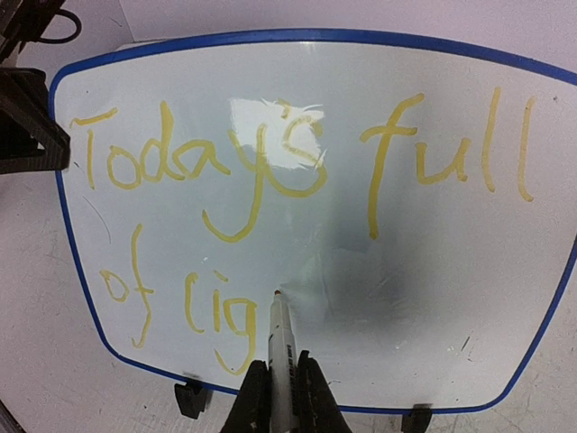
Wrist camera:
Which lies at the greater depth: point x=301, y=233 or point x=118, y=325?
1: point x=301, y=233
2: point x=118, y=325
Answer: 2
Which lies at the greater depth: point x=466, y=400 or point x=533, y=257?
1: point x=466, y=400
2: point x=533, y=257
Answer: 1
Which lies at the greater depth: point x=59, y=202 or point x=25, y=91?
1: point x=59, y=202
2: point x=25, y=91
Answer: 1
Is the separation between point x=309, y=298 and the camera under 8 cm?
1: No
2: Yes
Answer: 1
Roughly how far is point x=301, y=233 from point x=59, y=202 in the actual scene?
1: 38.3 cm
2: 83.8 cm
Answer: 1
